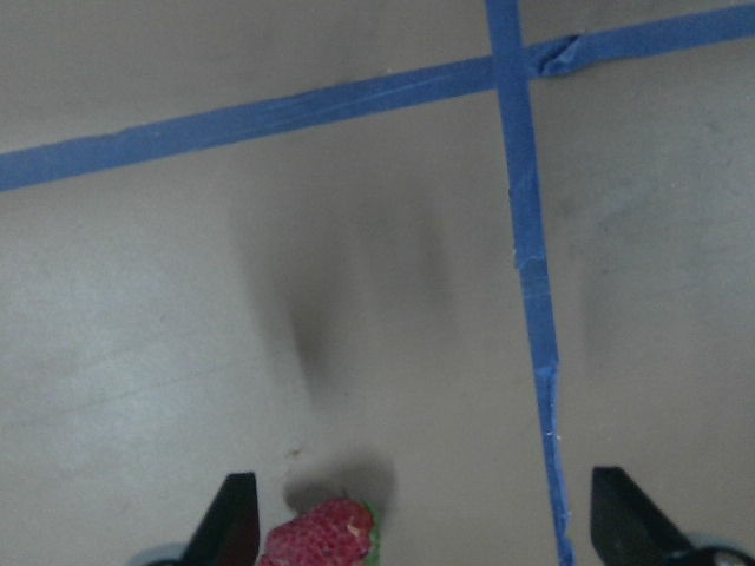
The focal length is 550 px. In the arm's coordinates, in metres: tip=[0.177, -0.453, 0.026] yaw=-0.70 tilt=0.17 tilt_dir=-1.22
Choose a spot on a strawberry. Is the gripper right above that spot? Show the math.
Strawberry: at (334, 535)
Spot straight below the gripper: (400, 431)
Offset right in the image ≈ -0.026 m
Offset up in the image ≈ -0.023 m
Image right, in the arm's axes = (cos(yaw), sin(yaw)) = (cos(-0.70), sin(-0.70)) = (0.765, -0.644)
Image up, in the arm's axes = (-sin(yaw), cos(yaw)) = (0.644, 0.765)
Move = offset right × image right + offset up × image up = -0.026 × (0.765, -0.644) + (-0.023) × (0.644, 0.765) = (-0.035, -0.001) m
Goal = tip + move = (0.177, -0.453) + (-0.035, -0.001) = (0.142, -0.454) m
Distance to move = √((-0.035)² + (-0.001)²) = 0.035 m
Lined up (within 0.02 m)? 0.035 ≥ 0.02, so no
